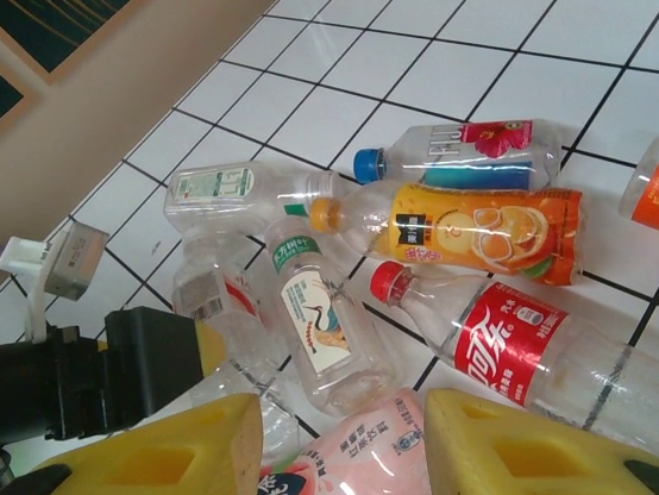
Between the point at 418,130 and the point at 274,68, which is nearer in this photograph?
the point at 418,130

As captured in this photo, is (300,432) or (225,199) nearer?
(300,432)

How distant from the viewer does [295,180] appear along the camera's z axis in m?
0.43

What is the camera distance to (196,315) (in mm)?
356

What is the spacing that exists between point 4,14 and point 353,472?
24.87 inches

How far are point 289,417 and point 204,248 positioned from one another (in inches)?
6.48

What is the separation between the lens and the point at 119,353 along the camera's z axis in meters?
0.25

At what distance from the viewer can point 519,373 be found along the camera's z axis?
0.26 meters

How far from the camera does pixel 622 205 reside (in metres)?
0.31

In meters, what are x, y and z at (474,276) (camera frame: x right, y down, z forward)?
(0.094, 0.019, 0.306)

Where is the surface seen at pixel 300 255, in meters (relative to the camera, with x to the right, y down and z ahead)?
(-0.023, 0.006, 0.367)

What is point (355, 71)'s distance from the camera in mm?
543

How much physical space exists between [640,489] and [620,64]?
455 mm

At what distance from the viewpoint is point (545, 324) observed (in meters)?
0.26

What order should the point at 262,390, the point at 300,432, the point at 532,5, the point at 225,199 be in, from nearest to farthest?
the point at 300,432
the point at 262,390
the point at 225,199
the point at 532,5

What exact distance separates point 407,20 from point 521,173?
0.31 m

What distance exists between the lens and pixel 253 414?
0.09 metres

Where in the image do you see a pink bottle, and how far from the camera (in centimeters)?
(356,465), 25.8 centimeters
